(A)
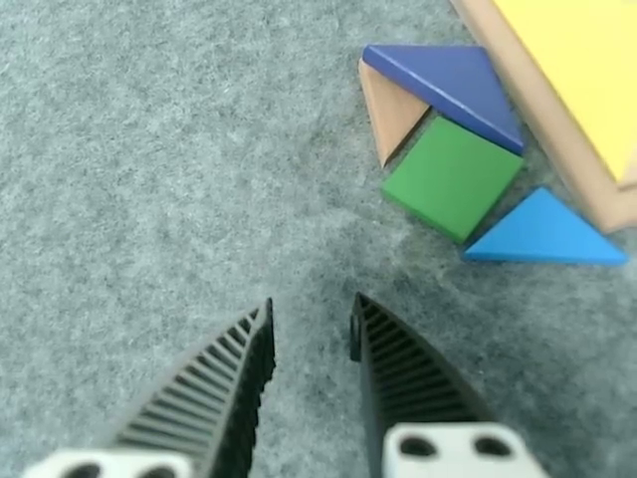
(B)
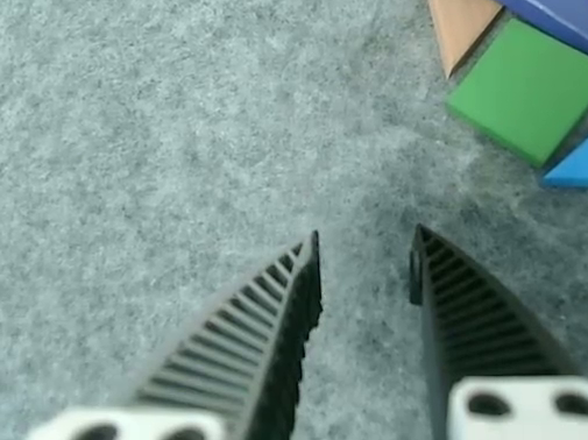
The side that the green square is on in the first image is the right.
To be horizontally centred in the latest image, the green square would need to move left.
